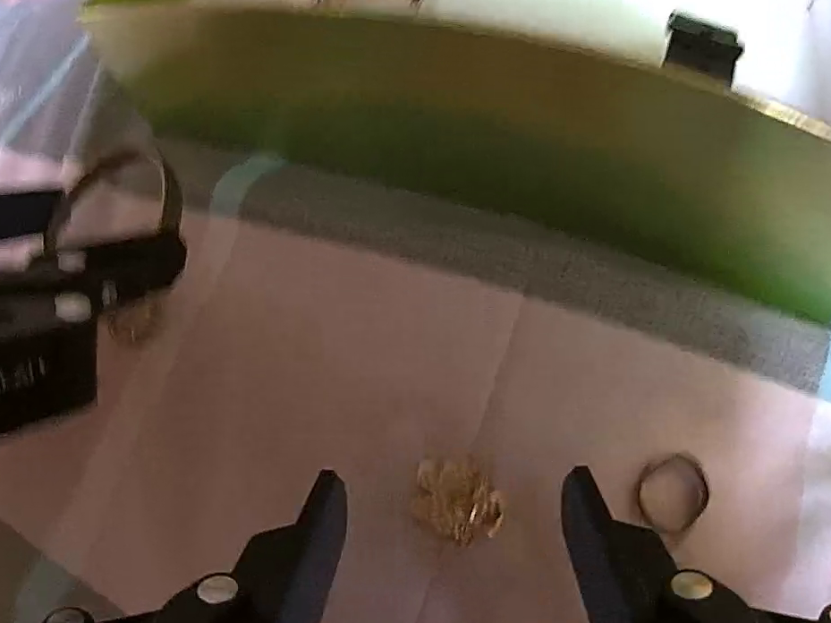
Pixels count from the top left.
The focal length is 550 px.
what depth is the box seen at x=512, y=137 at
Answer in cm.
Around 13.6cm.

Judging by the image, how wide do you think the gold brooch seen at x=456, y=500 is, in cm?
Around 2.4cm.

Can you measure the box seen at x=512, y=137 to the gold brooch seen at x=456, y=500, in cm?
Around 9.5cm.

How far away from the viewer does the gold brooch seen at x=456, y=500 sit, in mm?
Around 139mm.

